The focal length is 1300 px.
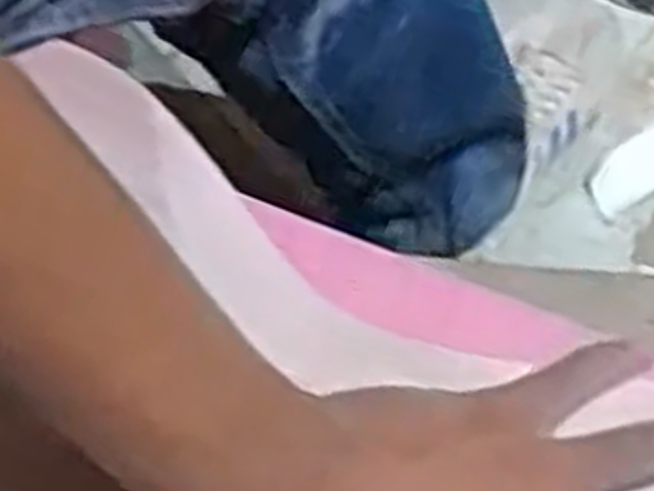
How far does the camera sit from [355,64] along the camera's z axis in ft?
2.086

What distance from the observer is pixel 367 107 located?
0.660 meters

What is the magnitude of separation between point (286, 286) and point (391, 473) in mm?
99

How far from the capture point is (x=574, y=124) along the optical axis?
35.33 inches

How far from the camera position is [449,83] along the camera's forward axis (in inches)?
26.60

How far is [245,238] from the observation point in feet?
1.583

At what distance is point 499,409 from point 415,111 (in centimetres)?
27.4

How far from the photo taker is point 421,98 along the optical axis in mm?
674

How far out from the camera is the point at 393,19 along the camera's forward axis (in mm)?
625

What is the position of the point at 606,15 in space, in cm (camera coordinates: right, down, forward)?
(21.0, -17.2, 95.9)

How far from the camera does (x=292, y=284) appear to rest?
479 millimetres

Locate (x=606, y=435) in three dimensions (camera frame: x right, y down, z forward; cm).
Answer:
(9.3, 6.4, 43.3)

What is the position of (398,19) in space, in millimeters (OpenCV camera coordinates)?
(35, -110, 628)

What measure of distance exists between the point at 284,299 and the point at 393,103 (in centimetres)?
22.1

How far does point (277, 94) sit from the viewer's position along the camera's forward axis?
62.9cm

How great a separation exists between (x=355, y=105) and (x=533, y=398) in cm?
25.3

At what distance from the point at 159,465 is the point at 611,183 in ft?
2.055
